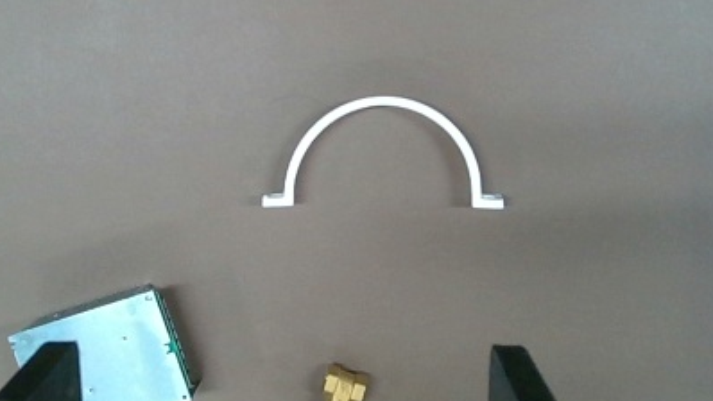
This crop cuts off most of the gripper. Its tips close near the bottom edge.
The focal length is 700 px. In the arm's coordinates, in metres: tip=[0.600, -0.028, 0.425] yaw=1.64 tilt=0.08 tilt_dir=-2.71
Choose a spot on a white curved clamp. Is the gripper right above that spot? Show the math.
White curved clamp: pixel (276, 201)
Going straight down, the gripper lands at: (331, 184)
Gap right in the picture ≈ -0.045 m
Gap up in the picture ≈ -0.010 m
Picture right, in the arm's axes = (cos(yaw), sin(yaw)) = (cos(1.64), sin(1.64)) = (-0.069, 0.998)
Picture up, in the arm's axes = (-sin(yaw), cos(yaw)) = (-0.998, -0.069)
Move = gap right × picture right + gap up × picture up = -0.045 × (-0.069, 0.998) + (-0.010) × (-0.998, -0.069) = (0.013, -0.044) m
New position = tip + move = (0.600, -0.028) + (0.013, -0.044) = (0.613, -0.072) m
Distance to move = √(0.013² + (-0.044)²) = 0.046 m
Lined up (within 0.02 m)? 0.046 ≥ 0.02, so no
